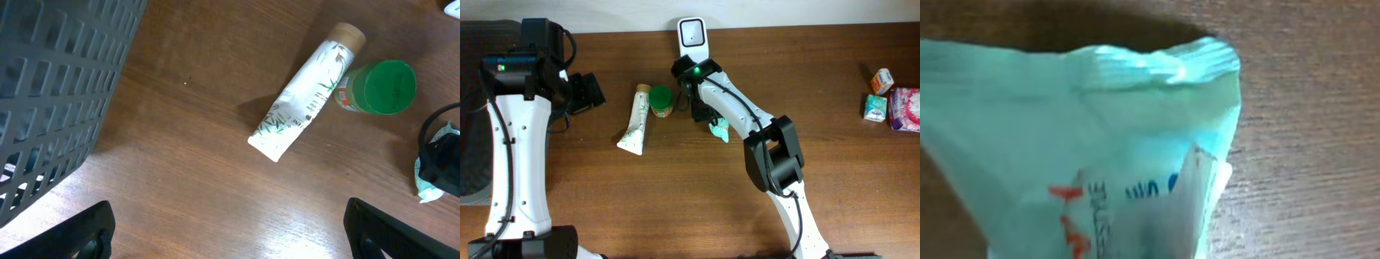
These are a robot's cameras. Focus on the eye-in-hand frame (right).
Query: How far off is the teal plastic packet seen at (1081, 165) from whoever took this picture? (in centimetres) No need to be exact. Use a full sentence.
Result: The teal plastic packet seen at (1081, 165) has a depth from the camera of 10 cm.
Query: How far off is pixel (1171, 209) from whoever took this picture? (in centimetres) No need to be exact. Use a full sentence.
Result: Pixel (1171, 209) has a depth from the camera of 10 cm.
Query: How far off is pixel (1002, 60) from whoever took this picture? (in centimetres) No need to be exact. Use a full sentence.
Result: Pixel (1002, 60) has a depth from the camera of 10 cm.
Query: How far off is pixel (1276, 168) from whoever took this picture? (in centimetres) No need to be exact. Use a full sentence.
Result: Pixel (1276, 168) has a depth from the camera of 15 cm.
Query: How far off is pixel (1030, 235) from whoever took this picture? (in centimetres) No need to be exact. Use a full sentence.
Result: Pixel (1030, 235) has a depth from the camera of 10 cm.
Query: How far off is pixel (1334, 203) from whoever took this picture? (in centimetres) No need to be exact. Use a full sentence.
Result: Pixel (1334, 203) has a depth from the camera of 16 cm.
